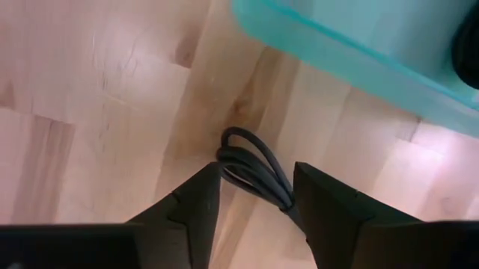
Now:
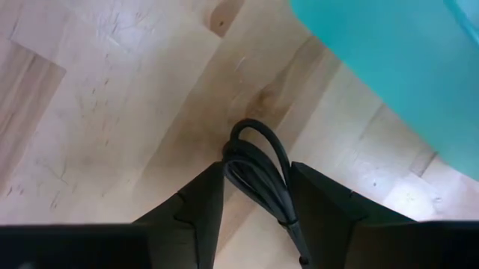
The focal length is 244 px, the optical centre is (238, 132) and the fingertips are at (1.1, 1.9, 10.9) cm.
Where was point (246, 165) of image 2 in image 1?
[240, 167]
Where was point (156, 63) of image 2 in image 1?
[142, 102]
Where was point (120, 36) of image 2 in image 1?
[109, 88]
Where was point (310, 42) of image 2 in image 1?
[268, 51]
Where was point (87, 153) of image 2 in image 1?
[107, 185]
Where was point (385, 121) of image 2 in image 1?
[359, 100]
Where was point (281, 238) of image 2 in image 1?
[288, 226]
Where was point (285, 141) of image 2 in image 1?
[269, 139]
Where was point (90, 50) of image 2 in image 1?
[89, 105]
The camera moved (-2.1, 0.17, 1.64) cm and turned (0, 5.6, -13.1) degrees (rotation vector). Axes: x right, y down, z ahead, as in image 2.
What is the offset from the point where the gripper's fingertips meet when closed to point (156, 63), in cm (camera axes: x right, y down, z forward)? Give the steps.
In image 1: (142, 102)
Lens distortion: small
With the camera's turn undone = (142, 102) rotated by (0, -5.6, 13.1) degrees = (123, 76)
Shift in x = 123 - 156 = -33 px
Pixels from centre = 123 - 238 = -115 px
Depth = (focal length * move right - pixels from centre * move ahead) / shift = (244 * (-2.1) - (-115) * 1.64) / (-33) = (-512.4 - (-188.6)) / (-33) = -323.8 / (-33) = 9.8 cm
Right of the camera = (x - centre x) * depth / focal length = (156 - 238) * 9.8 / 244 = -3.3 cm
Down from the camera = (y - centre y) * depth / focal length = (63 - 132) * 9.8 / 244 = -2.8 cm
Offset = (right, down, depth) - fingertips = (-3.3, -2.8, 9.8) - (1.1, 1.9, 10.9) = (-4.4, -4.7, -1.1) cm
Would the fingertips close on that exact spot? no
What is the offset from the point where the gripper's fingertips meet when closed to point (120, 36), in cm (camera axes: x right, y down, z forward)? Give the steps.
In image 1: (109, 88)
Lens distortion: small
With the camera's turn undone = (109, 88) rotated by (0, -5.6, 13.1) degrees = (91, 53)
Shift in x = 91 - 120 = -29 px
Pixels from centre = 91 - 238 = -147 px
Depth = (focal length * move right - pixels from centre * move ahead) / shift = (244 * (-2.1) - (-147) * 1.64) / (-29) = (-512.4 - (-241.08)) / (-29) = -271.32 / (-29) = 9.4 cm
Right of the camera = (x - centre x) * depth / focal length = (120 - 238) * 9.4 / 244 = -4.5 cm
Down from the camera = (y - centre y) * depth / focal length = (36 - 132) * 9.4 / 244 = -3.7 cm
Offset = (right, down, depth) - fingertips = (-4.5, -3.7, 9.4) - (1.1, 1.9, 10.9) = (-5.6, -5.6, -1.5) cm
Would the fingertips close on that exact spot? no
